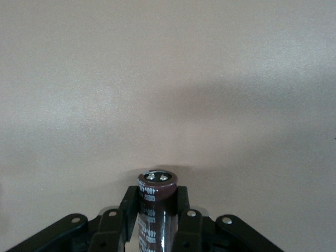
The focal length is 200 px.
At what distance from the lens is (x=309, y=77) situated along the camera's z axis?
0.17 metres

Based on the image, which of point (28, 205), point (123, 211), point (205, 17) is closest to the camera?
point (123, 211)

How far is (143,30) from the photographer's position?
0.545 feet

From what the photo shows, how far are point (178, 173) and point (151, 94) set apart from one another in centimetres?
7.3

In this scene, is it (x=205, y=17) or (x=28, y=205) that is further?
(x=28, y=205)

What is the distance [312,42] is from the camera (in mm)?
163

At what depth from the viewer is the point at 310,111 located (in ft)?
0.56

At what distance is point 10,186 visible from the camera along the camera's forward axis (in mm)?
187

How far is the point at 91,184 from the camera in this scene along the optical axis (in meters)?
0.18

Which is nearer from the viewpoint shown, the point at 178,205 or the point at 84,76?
the point at 178,205

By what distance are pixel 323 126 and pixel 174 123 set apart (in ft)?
0.42

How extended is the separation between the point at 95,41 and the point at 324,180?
23.1cm

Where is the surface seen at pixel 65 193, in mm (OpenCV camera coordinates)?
(-96, 61, 187)

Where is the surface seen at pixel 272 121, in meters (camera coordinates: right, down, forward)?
(0.087, -0.005, 0.172)

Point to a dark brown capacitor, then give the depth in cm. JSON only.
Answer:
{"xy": [156, 185], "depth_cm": 14.2}

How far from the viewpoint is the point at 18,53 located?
0.17 metres

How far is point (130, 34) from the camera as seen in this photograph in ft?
0.55

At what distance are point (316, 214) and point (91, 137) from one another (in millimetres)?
213
